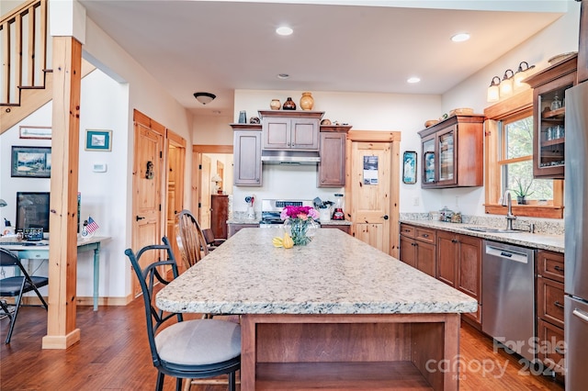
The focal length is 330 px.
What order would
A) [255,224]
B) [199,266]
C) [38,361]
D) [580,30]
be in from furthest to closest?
[255,224] → [38,361] → [580,30] → [199,266]

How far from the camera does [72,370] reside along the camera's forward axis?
2234mm

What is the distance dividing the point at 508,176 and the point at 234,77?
3.44m

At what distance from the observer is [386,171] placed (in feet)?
16.1

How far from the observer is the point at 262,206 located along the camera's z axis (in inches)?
185

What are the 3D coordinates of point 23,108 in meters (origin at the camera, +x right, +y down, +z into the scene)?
(-2.42, -0.78, 2.91)

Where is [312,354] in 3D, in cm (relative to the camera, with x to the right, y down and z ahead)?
(7, 58, 118)

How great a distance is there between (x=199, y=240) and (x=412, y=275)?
62.6 inches

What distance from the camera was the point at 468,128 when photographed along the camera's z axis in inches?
148

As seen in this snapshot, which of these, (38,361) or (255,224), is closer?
(38,361)

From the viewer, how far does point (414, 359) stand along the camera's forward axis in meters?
1.16

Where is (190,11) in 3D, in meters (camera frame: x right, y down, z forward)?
(-0.86, -1.53, 2.70)

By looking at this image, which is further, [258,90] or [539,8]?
[258,90]

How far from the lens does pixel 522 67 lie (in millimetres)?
3195

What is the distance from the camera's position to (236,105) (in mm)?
4668

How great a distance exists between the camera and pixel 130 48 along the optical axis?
11.3ft

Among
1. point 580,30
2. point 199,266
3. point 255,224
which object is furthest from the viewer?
point 255,224

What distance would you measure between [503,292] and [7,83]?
4.74 m

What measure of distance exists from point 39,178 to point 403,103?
4.74 m

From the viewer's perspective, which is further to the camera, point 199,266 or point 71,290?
point 71,290

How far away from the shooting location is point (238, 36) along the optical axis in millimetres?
3119

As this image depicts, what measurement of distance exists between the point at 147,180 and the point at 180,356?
11.4 ft

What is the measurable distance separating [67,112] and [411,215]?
425 cm
